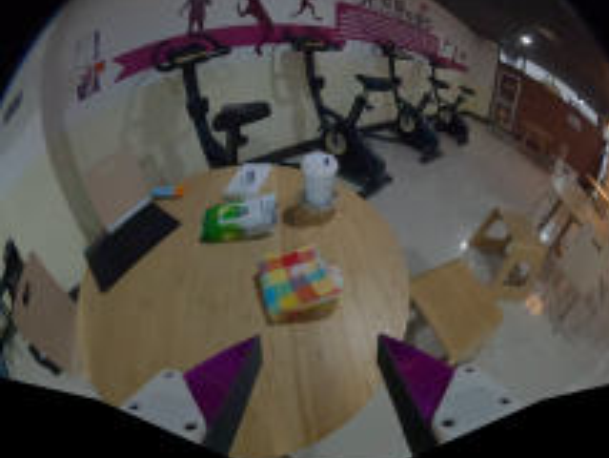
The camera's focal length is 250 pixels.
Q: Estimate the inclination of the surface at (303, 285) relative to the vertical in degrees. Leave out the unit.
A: 77
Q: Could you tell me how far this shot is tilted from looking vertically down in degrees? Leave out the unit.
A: 48
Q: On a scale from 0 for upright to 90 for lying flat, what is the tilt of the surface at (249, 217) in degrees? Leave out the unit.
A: 84
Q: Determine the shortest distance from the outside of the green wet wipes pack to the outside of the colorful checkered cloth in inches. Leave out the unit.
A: 4.7
